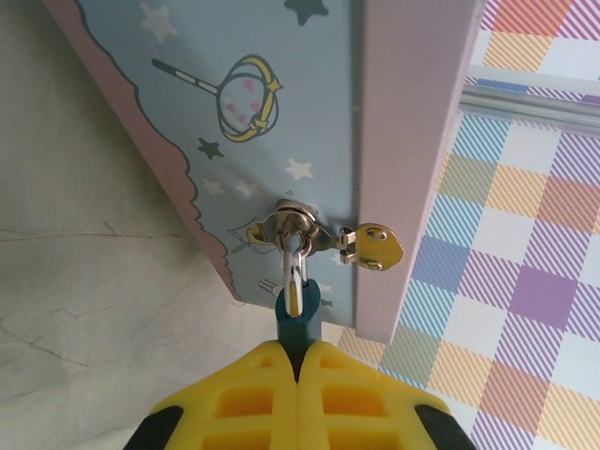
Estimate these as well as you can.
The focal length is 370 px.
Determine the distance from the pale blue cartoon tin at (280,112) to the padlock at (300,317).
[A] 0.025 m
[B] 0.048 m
B
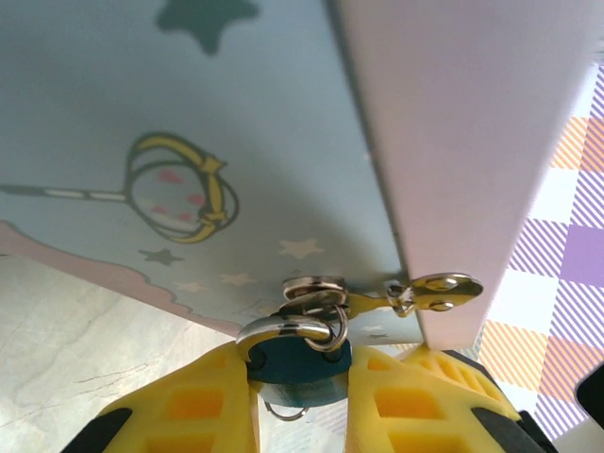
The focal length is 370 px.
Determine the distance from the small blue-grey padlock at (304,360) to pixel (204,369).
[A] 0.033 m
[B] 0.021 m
B
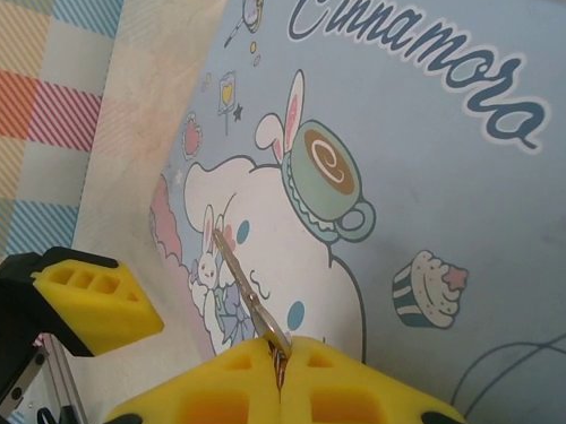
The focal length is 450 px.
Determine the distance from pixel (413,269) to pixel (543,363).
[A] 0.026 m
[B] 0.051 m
A
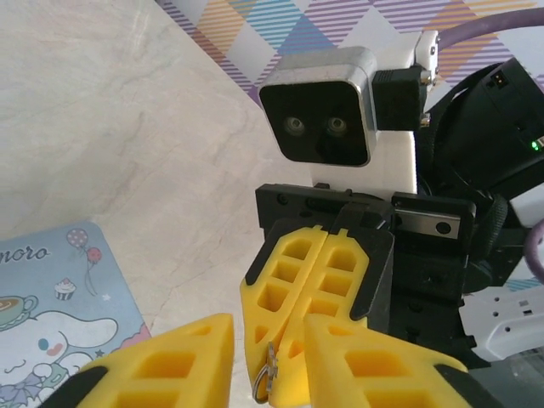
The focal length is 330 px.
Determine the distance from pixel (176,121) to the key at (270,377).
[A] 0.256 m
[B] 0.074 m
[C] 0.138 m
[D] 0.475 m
D
